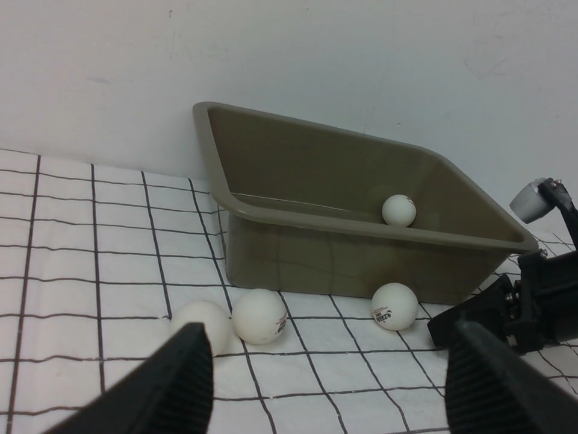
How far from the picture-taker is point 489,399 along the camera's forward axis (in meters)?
0.09

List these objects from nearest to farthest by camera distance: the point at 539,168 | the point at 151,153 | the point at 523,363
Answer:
the point at 523,363 → the point at 151,153 → the point at 539,168

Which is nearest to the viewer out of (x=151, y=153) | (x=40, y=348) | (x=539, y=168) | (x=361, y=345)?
(x=40, y=348)

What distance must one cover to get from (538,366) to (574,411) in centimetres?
45.1

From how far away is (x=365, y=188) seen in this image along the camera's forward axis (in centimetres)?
61.5

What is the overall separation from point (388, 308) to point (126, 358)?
210 millimetres

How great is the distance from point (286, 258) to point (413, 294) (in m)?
0.12

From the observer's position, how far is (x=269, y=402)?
1.140ft

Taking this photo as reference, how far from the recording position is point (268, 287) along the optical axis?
0.45 m

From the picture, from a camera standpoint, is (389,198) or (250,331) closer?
(250,331)

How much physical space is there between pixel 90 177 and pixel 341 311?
264mm

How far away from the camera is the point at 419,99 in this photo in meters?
0.59

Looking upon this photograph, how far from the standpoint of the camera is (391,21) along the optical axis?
1.762ft

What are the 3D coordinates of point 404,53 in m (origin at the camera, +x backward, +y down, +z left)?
(-0.561, -0.169, -0.120)

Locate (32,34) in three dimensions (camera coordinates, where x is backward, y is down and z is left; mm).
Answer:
(-464, -150, 210)

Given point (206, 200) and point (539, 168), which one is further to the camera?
point (539, 168)

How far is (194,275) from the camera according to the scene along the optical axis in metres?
0.44

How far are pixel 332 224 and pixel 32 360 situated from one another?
20.8cm

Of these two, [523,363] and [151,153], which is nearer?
[523,363]

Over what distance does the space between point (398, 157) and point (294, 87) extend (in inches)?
5.70

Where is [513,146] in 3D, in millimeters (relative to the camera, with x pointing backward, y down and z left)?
(-667, -89, -280)

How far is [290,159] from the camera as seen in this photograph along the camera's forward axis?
0.57m

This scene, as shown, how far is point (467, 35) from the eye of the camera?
0.57 meters
